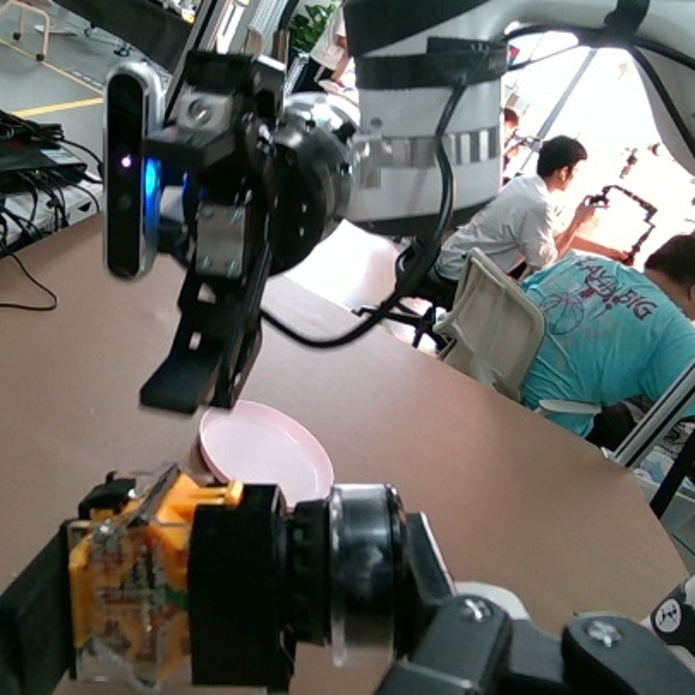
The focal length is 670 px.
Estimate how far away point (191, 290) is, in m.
0.371
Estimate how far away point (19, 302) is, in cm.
88.6
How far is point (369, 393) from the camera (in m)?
1.131
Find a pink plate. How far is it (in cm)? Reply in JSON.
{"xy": [251, 441], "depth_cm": 84.2}
